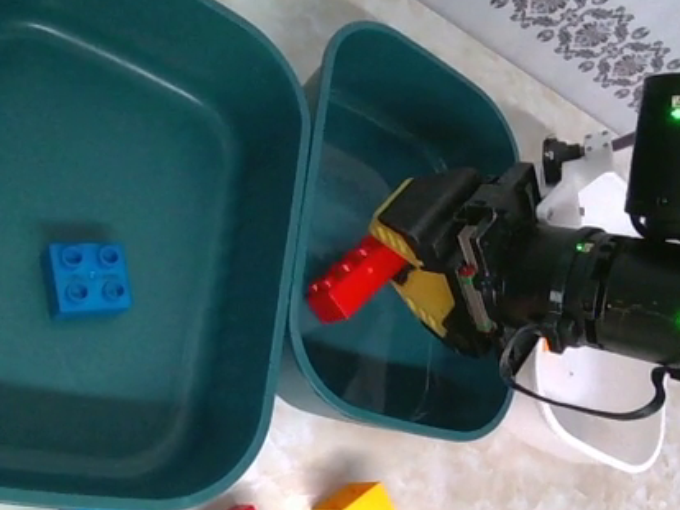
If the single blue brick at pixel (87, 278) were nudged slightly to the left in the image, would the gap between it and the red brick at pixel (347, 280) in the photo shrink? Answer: No.
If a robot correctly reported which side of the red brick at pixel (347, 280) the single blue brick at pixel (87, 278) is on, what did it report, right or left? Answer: Left.
